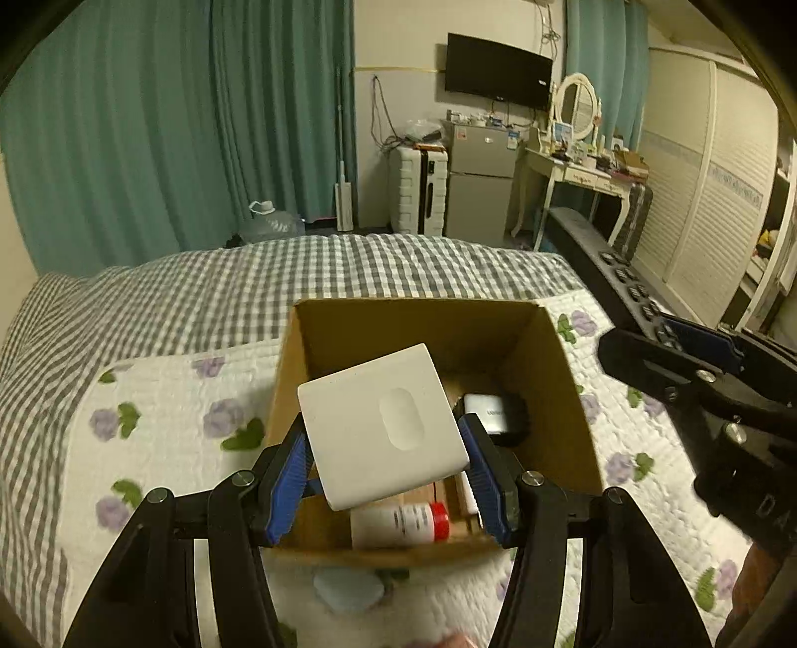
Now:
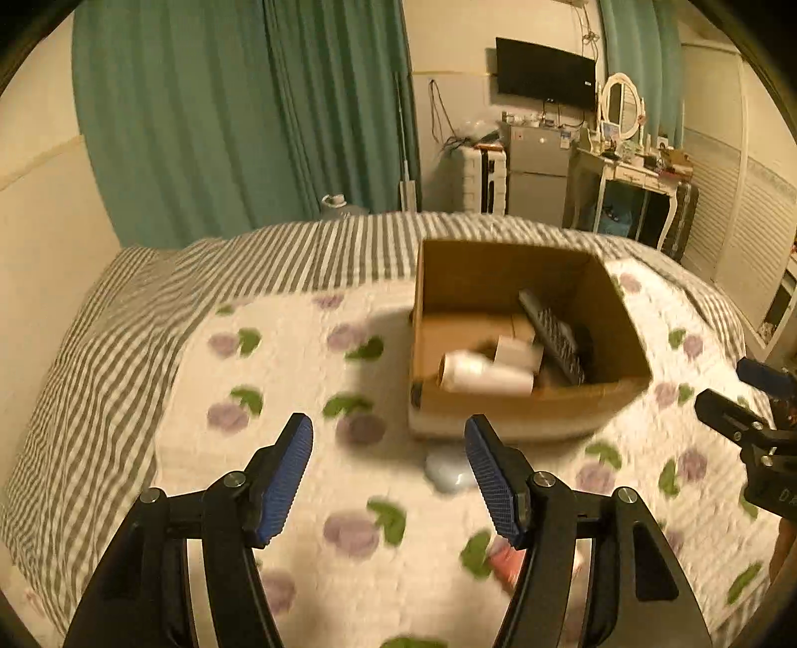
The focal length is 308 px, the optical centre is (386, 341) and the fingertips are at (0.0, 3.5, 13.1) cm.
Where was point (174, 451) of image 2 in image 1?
[75, 549]
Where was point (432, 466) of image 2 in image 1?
[319, 588]
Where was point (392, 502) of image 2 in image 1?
[280, 621]
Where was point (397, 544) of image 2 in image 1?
out of view
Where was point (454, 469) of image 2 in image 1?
[345, 593]
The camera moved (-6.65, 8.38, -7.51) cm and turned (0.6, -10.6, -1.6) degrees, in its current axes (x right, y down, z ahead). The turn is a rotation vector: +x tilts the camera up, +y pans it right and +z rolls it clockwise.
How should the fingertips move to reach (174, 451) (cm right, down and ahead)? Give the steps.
In image 1: (75, 549)
Lens distortion: too large to triangulate
Estimated depth ≈ 25.0 cm
Right of the camera ≈ -22.2 cm
Down from the camera ≈ 11.5 cm
From the fingertips = (right, down, depth) - fingertips = (-22.2, 11.5, 25.0) - (0.0, 3.5, 13.1) = (-22.2, 8.0, 11.9) cm
Would closing now pinch that exact spot? no
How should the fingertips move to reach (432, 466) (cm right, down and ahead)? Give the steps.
In image 1: (319, 588)
Lens distortion: too large to triangulate
Estimated depth ≈ 26.2 cm
Right of the camera ≈ 4.2 cm
Down from the camera ≈ 11.4 cm
From the fingertips = (right, down, depth) - fingertips = (4.2, 11.4, 26.2) - (0.0, 3.5, 13.1) = (4.2, 7.9, 13.1) cm
Would closing now pinch that exact spot? no
